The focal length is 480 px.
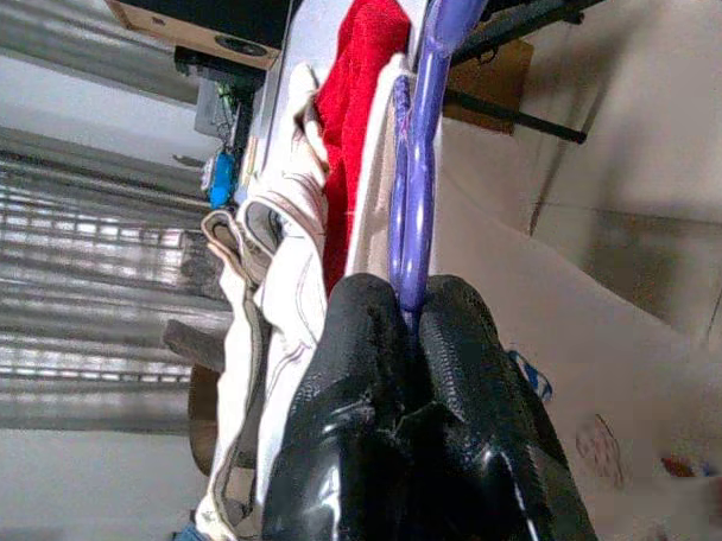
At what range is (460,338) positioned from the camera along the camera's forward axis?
71mm

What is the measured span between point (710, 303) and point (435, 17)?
0.976 meters

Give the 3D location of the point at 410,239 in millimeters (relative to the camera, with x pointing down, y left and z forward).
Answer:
(-5, -8, 82)

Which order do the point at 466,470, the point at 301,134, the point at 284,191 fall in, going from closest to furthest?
1. the point at 466,470
2. the point at 284,191
3. the point at 301,134

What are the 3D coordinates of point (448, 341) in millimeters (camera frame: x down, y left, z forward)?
(11, -13, 71)

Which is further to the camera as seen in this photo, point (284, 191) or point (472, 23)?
point (284, 191)

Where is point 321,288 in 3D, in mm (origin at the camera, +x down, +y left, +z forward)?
(12, 25, 302)

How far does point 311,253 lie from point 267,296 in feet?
0.228

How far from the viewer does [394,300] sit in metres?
0.082

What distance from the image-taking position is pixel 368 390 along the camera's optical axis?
61 mm

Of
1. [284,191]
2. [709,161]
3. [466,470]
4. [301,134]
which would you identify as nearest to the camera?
[466,470]

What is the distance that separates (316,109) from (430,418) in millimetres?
443

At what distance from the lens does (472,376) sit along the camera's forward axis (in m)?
0.064

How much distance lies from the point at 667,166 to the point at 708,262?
0.684ft

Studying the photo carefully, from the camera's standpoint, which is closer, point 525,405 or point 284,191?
point 525,405

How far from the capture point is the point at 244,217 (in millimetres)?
369

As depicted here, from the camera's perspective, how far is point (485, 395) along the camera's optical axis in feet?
0.203

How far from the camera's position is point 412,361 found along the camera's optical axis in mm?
74

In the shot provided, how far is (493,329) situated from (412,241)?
0.020 metres

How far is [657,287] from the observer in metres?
0.928

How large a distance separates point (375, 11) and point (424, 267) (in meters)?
0.332

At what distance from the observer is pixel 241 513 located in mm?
365

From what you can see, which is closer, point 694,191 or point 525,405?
point 525,405
